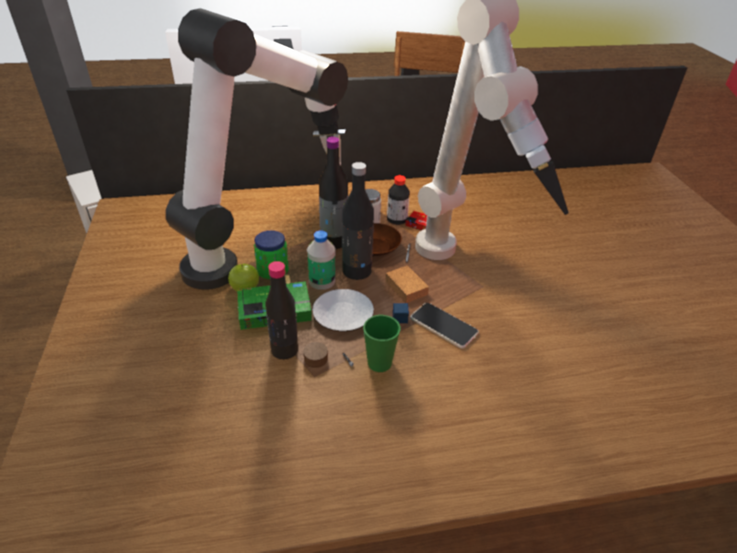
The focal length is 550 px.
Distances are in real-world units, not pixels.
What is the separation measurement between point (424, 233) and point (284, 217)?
0.414 m

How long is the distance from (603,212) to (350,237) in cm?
84.6

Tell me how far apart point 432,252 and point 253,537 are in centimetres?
82.2

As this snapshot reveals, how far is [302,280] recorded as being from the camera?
1.391m

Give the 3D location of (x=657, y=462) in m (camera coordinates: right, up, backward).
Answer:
(0.532, -0.342, -1.018)

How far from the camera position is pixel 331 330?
1258mm

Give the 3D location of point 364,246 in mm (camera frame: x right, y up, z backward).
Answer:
(-10, 72, -1337)

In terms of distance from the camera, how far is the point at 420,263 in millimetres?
1460

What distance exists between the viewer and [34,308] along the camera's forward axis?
2.542 metres

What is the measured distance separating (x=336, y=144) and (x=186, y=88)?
53.0 centimetres

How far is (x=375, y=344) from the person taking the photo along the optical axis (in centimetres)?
110.2

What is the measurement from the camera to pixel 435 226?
1430mm

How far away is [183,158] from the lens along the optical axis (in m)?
1.681

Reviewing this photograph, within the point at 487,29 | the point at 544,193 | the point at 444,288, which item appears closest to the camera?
the point at 487,29

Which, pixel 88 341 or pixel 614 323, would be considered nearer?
pixel 88 341

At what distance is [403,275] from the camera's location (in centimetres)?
137.6

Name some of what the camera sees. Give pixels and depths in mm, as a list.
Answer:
- cup (380, 348): 1109 mm
- cylinder (315, 355): 1164 mm
- bottle (333, 194): 1389 mm

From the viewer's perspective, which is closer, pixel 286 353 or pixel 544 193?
pixel 286 353
